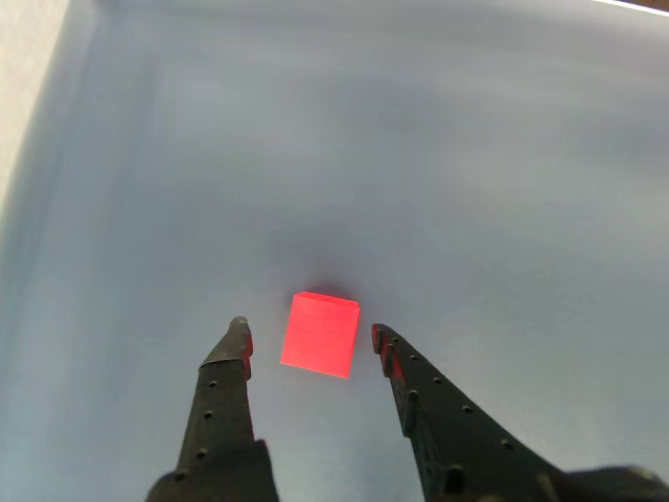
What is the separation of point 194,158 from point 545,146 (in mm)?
235

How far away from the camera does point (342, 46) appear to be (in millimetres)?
171

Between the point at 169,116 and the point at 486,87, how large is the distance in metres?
0.21

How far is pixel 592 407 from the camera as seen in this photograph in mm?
152

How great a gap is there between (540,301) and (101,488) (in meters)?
0.29

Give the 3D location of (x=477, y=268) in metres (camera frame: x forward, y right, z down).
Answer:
(0.165, 0.096, 0.011)

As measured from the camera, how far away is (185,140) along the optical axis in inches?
6.76

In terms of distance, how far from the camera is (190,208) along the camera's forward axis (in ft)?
0.55

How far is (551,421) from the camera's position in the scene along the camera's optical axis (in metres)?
0.15

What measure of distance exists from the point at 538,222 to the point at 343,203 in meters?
0.13

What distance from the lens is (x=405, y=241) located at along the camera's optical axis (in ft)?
0.55

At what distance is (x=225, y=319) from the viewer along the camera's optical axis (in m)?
0.16

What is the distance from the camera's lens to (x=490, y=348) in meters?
0.16

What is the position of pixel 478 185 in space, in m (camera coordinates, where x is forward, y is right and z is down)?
(0.170, 0.100, -0.043)

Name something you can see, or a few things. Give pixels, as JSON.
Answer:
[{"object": "red cube", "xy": [321, 333]}]
